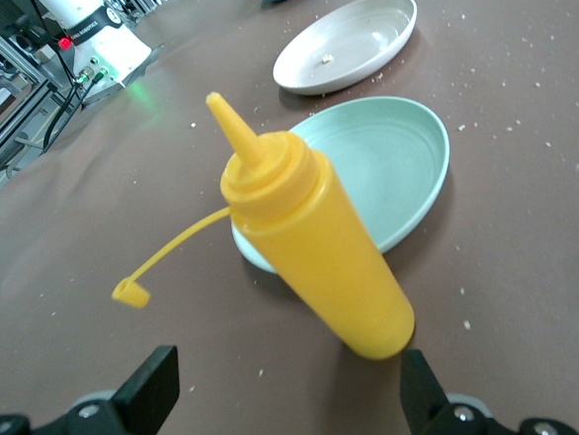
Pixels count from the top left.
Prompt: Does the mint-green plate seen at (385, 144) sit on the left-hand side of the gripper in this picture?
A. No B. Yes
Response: A

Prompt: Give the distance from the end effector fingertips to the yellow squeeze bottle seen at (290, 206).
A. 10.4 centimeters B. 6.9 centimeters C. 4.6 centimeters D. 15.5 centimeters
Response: B

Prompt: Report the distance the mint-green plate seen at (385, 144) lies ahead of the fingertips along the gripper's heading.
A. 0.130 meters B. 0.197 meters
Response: B

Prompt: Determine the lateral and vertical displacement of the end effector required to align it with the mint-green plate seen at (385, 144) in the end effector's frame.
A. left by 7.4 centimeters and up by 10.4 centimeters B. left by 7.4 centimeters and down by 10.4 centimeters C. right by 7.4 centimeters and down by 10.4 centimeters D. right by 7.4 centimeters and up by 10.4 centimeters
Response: D

